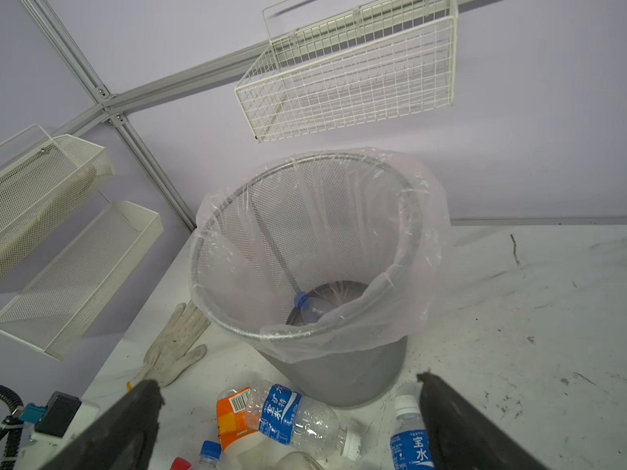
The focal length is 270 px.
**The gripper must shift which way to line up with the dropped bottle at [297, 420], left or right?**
Right.

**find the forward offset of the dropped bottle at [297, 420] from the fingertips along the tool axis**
16.5 centimetres.

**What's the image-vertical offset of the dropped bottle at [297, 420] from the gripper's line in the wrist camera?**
Down 29.4 centimetres.

